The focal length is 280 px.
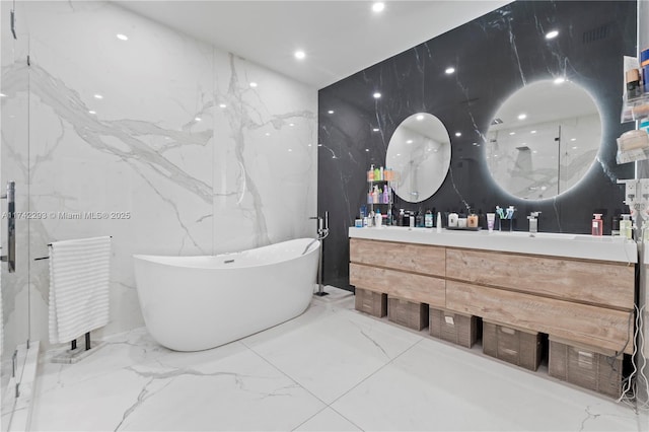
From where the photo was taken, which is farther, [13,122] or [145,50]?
[145,50]

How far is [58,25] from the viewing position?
2.02 meters

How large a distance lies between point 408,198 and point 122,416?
270 centimetres

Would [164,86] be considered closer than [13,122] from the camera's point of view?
No

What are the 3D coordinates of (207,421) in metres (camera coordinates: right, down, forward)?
(-0.57, 1.01, 1.37)

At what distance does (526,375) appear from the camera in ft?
5.77

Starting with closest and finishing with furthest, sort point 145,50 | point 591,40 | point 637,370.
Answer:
point 637,370, point 591,40, point 145,50

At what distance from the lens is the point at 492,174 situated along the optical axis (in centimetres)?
235

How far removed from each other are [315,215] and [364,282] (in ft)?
4.79

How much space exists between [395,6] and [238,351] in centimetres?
296

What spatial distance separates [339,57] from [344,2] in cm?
80

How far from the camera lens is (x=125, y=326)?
2.33m

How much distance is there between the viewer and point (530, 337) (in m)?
1.81

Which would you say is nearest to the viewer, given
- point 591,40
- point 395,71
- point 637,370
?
point 637,370

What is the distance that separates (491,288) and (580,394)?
2.25 ft

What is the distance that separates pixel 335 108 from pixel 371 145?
812 millimetres

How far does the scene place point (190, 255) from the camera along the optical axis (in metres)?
2.68

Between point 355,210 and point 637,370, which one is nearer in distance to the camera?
point 637,370

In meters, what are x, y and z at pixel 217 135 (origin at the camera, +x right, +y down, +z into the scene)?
(-1.09, -0.82, 2.86)

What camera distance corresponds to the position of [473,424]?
1359 millimetres

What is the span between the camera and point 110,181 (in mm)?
2254

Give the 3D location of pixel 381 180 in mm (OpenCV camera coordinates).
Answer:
(628, -394, 3064)

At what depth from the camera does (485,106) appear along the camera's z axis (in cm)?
238
